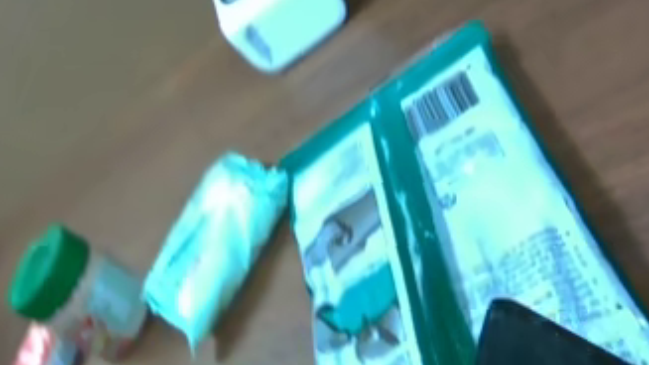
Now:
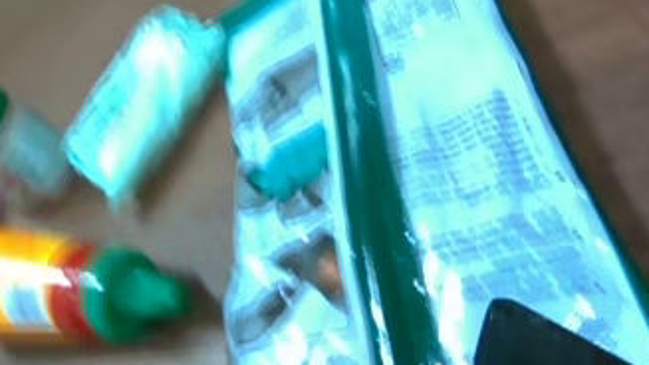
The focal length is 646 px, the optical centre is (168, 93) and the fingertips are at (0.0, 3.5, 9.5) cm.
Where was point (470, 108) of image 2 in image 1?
[524, 240]
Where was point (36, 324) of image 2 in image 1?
out of view
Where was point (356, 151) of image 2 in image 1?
[421, 286]
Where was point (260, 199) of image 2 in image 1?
[337, 337]
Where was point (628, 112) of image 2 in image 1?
out of view
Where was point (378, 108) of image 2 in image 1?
[438, 243]
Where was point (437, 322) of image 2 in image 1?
out of view
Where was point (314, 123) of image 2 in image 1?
[379, 260]
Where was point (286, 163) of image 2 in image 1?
[357, 300]
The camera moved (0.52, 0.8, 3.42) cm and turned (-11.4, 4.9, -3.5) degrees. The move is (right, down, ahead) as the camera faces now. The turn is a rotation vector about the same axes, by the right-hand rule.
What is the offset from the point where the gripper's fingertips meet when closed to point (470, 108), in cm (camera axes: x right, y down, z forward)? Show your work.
Same point in image 1: (524, 240)
Lens distortion: small
Corrected for the turn = (524, 240) rotated by (11.4, -4.9, 3.5) degrees = (442, 124)
Disparity in x = 442 - 470 = -28 px
Pixels from centre = 442 - 168 = 274 px
Depth = (focal length * move right - pixels from centre * move ahead) / disparity = (646 * 0.52 - 274 * 3.42) / (-28) = (335.92 - 937.08) / (-28) = -601.16 / (-28) = 21.5 cm
Right of the camera = (x - centre x) * depth / focal length = (470 - 168) * 21.5 / 646 = 10.1 cm
Down from the camera = (y - centre y) * depth / focal length = (108 - 93) * 21.5 / 646 = 0.5 cm
Offset = (right, down, depth) - fingertips = (10.1, 0.5, 21.5) - (0.0, 3.5, 9.5) = (10.1, -3.0, 12.0) cm
If I closed now, would that point be between the fingertips? no
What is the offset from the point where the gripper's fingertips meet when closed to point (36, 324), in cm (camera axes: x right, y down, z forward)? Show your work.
Same point in image 1: out of view, so can't triangulate
Estimated depth ~ 30.1 cm
Right of the camera = (x - centre x) * depth / focal length = (36 - 168) * 30.1 / 646 = -6.2 cm
Down from the camera = (y - centre y) * depth / focal length = (324 - 93) * 30.1 / 646 = 10.8 cm
Offset = (right, down, depth) - fingertips = (-6.2, 10.8, 30.1) - (0.0, 3.5, 9.5) = (-6.2, 7.3, 20.6) cm
If I closed now, would that point be between the fingertips? no
